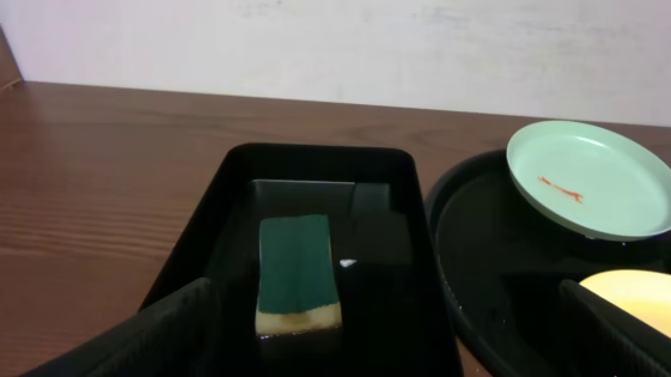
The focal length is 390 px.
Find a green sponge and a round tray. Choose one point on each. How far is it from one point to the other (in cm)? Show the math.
Green sponge: at (299, 301), depth ≈ 25.4 cm
Round tray: at (508, 253), depth ≈ 34.6 cm
Offset in the image plane ≈ 16.6 cm
Depth offset = 34.6 - 25.4 = 9.2 cm
Distance = √(offset in the image plane² + depth offset²) = √(16.6² + 9.2²) = 19.0 cm
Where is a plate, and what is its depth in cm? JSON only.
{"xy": [591, 178], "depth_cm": 43.6}
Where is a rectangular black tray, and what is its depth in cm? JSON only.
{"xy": [278, 180], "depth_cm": 41.4}
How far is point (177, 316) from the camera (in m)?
0.075
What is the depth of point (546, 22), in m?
0.539
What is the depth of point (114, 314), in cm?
26.6
